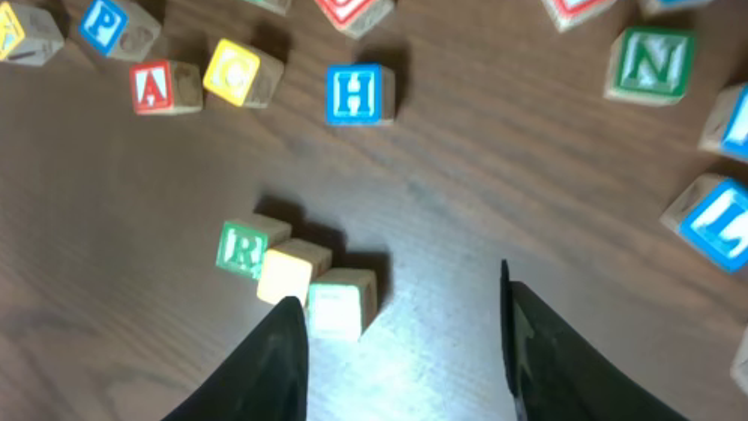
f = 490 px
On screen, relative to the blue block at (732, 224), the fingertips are lower.
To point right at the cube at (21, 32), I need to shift 248 millimetres left and 8 millimetres up.
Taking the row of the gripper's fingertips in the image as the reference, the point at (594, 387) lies below it.
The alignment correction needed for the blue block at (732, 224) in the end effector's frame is 151 millimetres right and 47 millimetres down.
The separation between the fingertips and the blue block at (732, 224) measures 192 millimetres.
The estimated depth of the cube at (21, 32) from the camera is 323 millimetres.
